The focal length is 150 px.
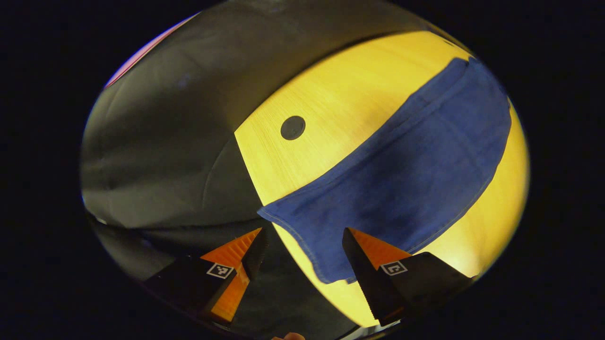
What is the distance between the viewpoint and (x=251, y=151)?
0.34 m

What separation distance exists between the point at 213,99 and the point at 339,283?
19.12 inches

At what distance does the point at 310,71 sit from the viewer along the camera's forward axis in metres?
0.28

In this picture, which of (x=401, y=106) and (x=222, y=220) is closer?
(x=401, y=106)

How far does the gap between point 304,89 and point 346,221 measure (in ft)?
1.03

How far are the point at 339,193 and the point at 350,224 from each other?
0.06 m

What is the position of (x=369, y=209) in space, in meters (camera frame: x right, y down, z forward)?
(0.103, 0.065, 0.210)

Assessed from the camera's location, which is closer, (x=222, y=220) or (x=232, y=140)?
(x=232, y=140)

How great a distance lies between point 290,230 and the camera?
0.848 feet

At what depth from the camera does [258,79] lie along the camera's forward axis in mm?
256

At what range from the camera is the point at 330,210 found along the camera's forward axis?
0.24m

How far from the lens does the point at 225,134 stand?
35.2 cm

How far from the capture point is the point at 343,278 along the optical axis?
201 mm

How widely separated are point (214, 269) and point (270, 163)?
0.26 meters

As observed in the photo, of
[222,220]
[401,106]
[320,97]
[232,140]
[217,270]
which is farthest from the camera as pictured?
[222,220]

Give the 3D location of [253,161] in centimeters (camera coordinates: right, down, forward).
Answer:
(-11.3, -2.8, 33.3)

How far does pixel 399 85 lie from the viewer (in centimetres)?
19.6

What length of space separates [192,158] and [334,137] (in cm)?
36.8

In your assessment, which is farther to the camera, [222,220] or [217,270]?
[222,220]

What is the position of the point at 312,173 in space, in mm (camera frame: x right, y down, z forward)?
(18, 1, 260)

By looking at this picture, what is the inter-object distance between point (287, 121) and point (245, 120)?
136mm

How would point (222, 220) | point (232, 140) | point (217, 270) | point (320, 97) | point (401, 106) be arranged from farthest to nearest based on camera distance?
1. point (222, 220)
2. point (232, 140)
3. point (320, 97)
4. point (401, 106)
5. point (217, 270)

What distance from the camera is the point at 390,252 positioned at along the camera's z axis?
0.09 metres
